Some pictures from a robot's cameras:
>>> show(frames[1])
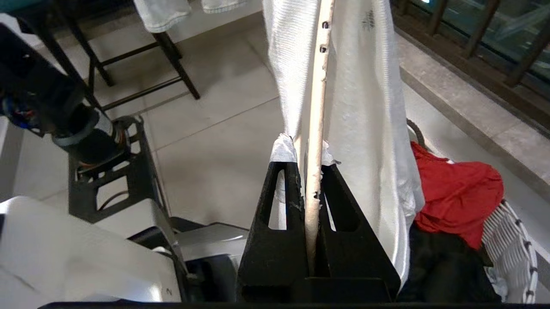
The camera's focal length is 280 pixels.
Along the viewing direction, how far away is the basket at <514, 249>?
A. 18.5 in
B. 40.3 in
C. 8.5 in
A
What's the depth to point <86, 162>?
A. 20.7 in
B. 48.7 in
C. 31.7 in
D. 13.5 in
A
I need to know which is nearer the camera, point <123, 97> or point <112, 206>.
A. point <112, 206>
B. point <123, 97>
A
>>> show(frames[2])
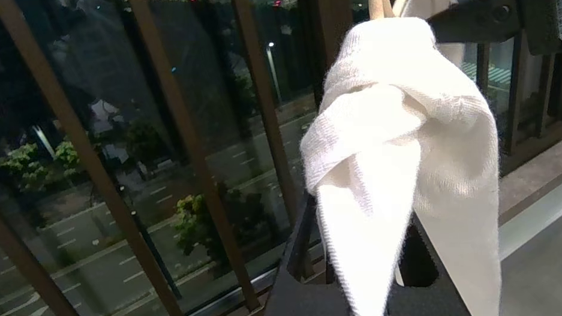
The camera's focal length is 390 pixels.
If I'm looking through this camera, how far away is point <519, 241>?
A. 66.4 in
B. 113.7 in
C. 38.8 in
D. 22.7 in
C
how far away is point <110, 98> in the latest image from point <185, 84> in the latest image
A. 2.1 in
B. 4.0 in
B
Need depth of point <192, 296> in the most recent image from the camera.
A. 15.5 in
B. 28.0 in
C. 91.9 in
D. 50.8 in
B
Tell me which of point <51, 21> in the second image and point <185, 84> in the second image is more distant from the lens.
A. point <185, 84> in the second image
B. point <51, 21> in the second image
A
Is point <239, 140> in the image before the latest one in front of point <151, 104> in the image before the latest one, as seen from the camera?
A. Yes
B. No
A
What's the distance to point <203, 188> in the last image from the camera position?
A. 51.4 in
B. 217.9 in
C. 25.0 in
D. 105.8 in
C
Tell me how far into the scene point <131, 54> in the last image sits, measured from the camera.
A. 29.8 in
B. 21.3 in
B
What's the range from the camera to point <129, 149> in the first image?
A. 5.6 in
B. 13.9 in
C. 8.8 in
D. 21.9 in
D
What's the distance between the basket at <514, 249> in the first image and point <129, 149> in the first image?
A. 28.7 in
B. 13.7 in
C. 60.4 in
A
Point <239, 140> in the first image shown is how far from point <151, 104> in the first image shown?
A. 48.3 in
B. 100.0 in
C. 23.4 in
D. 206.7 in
C
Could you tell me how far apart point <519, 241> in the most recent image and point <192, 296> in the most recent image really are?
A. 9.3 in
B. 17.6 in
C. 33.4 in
C
